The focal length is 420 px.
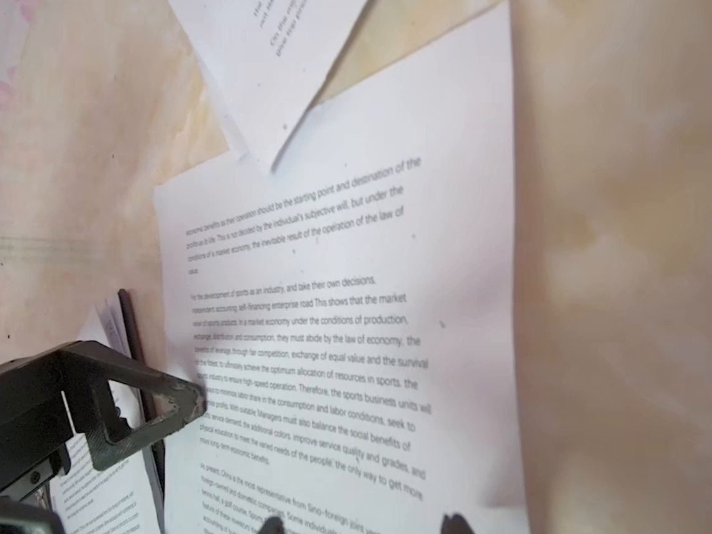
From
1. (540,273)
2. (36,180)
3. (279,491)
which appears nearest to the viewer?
(540,273)

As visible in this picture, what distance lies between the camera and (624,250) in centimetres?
9.5

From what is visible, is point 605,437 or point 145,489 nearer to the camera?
point 605,437

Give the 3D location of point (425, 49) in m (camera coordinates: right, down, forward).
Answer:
(0.021, -0.060, 0.131)

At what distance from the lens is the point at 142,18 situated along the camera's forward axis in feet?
0.858

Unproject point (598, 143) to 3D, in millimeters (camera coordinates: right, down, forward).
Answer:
(57, -27, 99)

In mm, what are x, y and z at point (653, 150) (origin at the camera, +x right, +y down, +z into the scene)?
(65, -23, 93)

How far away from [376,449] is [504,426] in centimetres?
4.7

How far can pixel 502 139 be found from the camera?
11.5cm

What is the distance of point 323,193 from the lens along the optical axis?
0.159 m

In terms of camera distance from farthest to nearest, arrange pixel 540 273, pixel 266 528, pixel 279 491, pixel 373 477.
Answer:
pixel 279 491 → pixel 373 477 → pixel 540 273 → pixel 266 528

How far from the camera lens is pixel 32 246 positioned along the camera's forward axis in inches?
16.81

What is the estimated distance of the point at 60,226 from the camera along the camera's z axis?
0.369 meters

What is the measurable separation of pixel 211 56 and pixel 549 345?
18.9 cm

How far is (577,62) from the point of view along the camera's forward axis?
103 millimetres

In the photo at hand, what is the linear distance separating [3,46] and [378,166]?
0.553 metres

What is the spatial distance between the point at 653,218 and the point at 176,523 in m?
0.257

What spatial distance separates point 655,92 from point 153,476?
0.919 ft

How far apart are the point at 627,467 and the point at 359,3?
146mm

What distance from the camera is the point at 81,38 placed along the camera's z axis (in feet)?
1.085

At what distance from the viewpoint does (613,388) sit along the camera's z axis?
0.095 m

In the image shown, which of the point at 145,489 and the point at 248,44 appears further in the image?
the point at 145,489

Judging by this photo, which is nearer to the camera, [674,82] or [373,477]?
[674,82]
